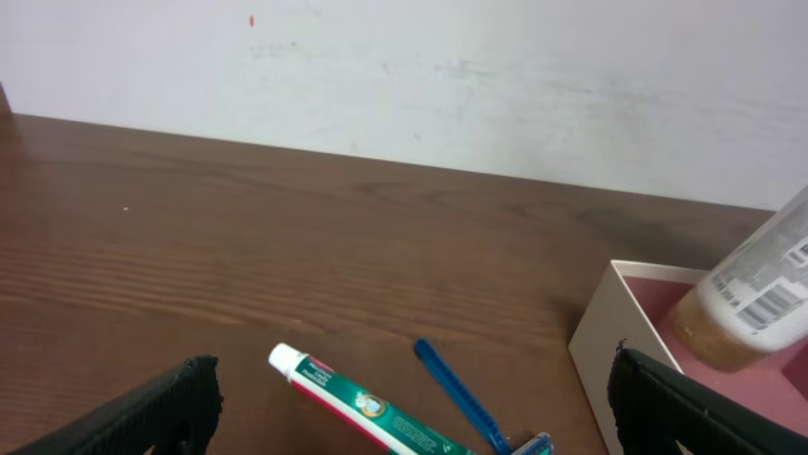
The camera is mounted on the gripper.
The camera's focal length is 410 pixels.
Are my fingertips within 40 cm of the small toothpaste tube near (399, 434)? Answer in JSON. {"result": true}
